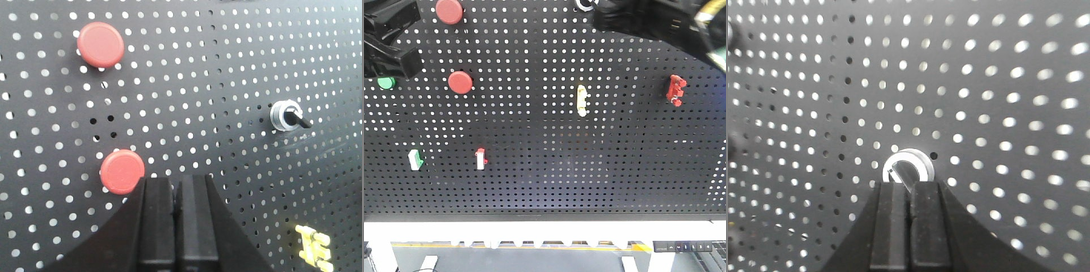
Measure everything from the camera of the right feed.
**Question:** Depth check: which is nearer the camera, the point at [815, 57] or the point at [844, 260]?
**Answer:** the point at [844, 260]

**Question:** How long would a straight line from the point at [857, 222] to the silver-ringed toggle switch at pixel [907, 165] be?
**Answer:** approx. 10.8 centimeters

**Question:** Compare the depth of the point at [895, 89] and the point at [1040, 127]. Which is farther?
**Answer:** the point at [895, 89]

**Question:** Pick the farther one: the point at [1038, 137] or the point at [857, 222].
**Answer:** the point at [1038, 137]

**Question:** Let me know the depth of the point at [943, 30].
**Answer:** approx. 19.5 centimeters

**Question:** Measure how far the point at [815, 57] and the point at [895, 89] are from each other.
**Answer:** approx. 7.8 centimeters

